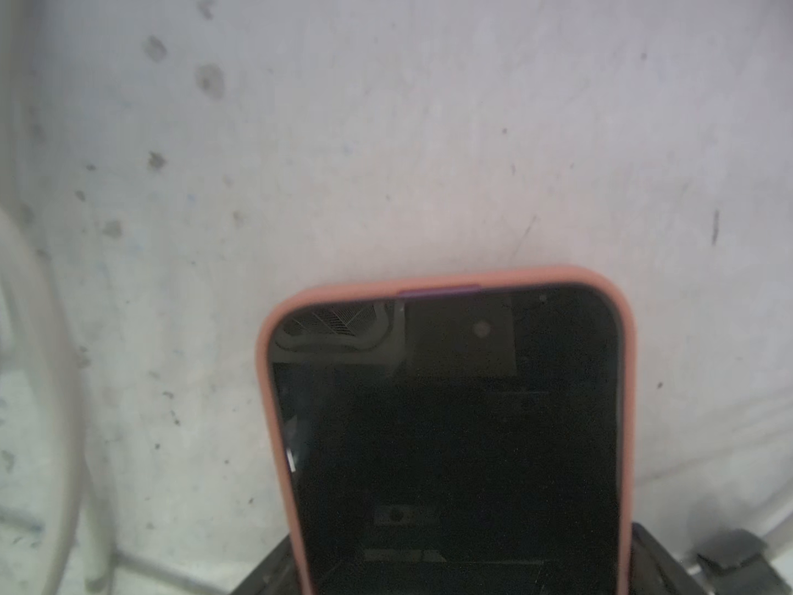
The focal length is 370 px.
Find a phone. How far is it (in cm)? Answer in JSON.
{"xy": [423, 496], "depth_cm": 7.5}
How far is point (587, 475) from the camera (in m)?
0.07
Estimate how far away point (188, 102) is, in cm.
6.5
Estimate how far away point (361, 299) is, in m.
0.07
